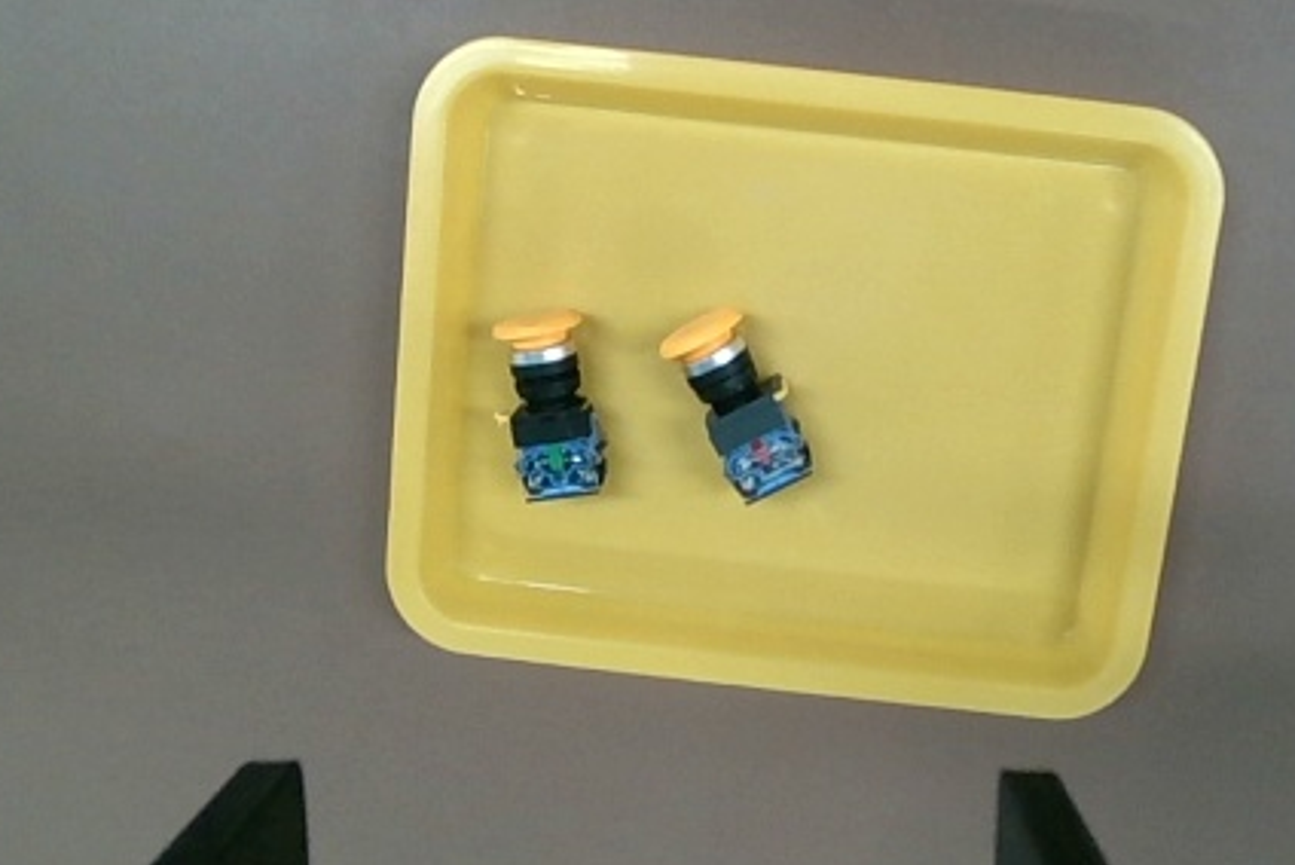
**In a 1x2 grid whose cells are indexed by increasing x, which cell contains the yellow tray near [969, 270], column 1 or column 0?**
column 1

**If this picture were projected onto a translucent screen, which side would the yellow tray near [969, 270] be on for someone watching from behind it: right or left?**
left

